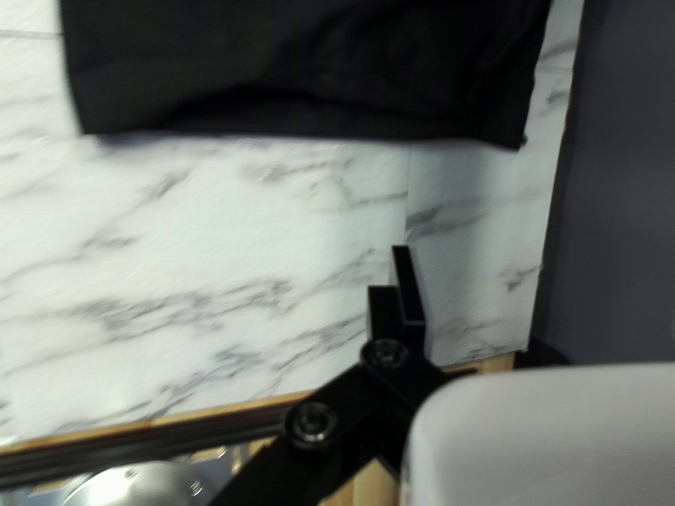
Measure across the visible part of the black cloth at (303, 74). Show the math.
Actual size ≈ 34.4 cm
Endpoints: (68, 74), (533, 74)
Size in pixels = 533 − 68 = 465 px
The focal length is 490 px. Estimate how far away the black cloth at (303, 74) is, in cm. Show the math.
Distance = focal length × actual size / size in pixels = 490 × 34.4 / 465 = 36.2 cm
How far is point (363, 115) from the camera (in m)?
0.370
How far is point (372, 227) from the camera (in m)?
0.407
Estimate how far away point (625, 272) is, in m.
0.460
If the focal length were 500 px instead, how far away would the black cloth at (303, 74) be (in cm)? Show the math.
Distance = focal length × actual size / size in pixels = 500 × 34.4 / 465 = 37.0 cm
